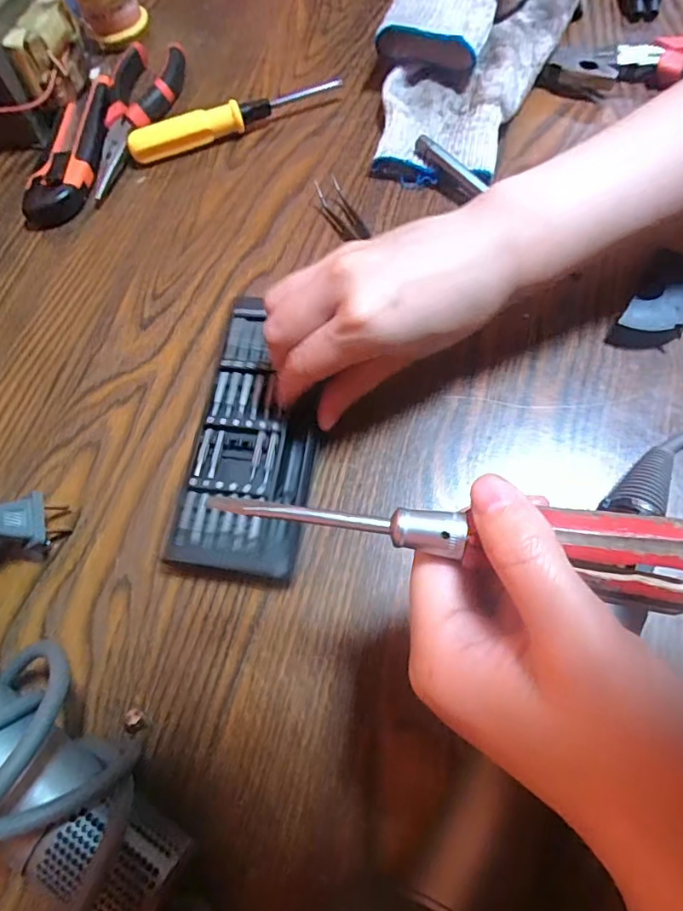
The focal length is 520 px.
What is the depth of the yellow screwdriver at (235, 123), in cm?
37.5
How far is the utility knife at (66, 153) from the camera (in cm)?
37.6
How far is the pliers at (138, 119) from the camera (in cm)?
38.6
